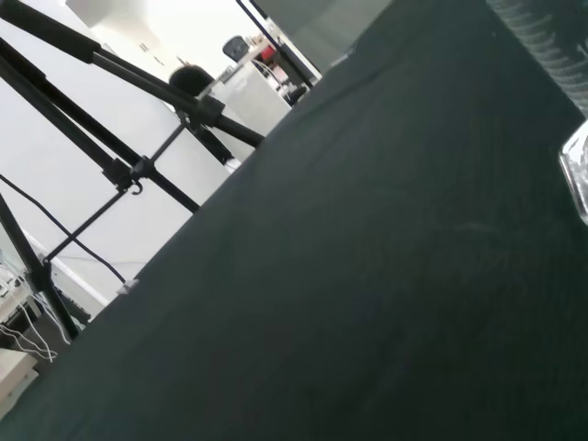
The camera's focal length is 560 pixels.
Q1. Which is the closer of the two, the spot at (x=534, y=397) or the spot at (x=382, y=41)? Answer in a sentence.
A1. Between the spot at (x=382, y=41) and the spot at (x=534, y=397), the nearer to the camera turns out to be the spot at (x=534, y=397).

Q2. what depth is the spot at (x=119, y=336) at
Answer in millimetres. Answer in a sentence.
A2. The estimated depth of the spot at (x=119, y=336) from the camera is 458 millimetres.

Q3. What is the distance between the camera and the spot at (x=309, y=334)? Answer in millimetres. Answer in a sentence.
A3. The range from the camera to the spot at (x=309, y=334) is 232 millimetres.

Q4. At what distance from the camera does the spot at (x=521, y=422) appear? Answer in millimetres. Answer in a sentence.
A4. Relative to the camera, the spot at (x=521, y=422) sits at a depth of 129 millimetres.

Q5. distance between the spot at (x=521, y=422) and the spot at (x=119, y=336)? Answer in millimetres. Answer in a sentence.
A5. The segment joining the spot at (x=521, y=422) and the spot at (x=119, y=336) has a length of 385 millimetres.

